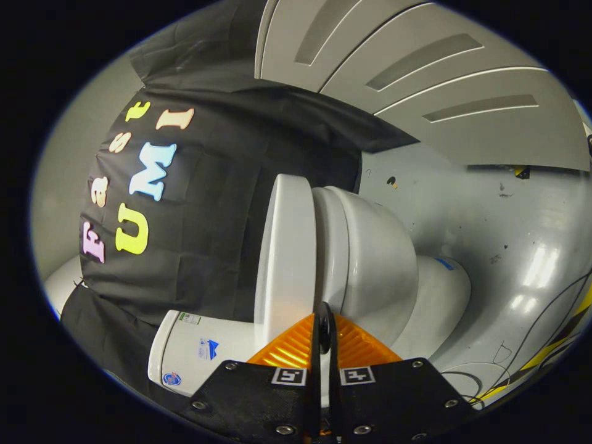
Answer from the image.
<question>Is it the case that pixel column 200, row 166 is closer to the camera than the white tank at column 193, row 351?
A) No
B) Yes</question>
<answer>A</answer>
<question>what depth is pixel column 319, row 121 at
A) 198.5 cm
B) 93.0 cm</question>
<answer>B</answer>
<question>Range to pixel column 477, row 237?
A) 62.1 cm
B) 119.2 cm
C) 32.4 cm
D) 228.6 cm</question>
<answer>C</answer>
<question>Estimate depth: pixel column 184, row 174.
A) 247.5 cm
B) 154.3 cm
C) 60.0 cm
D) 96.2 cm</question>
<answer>D</answer>
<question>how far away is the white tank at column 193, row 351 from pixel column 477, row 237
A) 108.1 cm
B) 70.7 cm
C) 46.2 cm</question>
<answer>B</answer>
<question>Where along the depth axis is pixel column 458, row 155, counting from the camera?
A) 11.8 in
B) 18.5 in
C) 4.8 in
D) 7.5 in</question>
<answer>A</answer>
